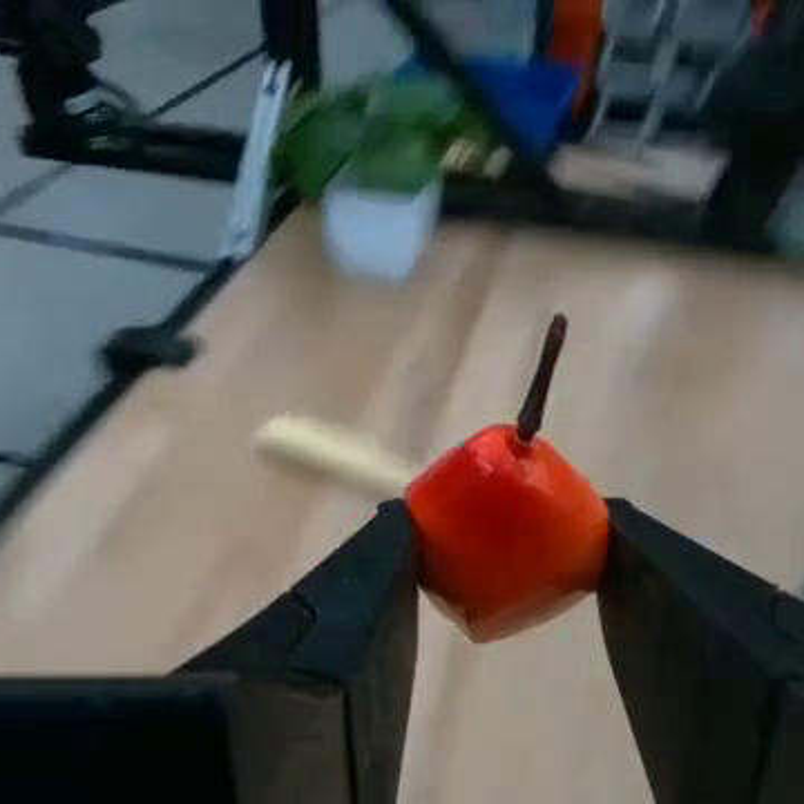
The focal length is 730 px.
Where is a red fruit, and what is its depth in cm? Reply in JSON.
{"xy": [505, 505], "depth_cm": 8.9}
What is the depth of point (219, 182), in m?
0.639
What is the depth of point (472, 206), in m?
0.589
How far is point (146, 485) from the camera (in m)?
0.373
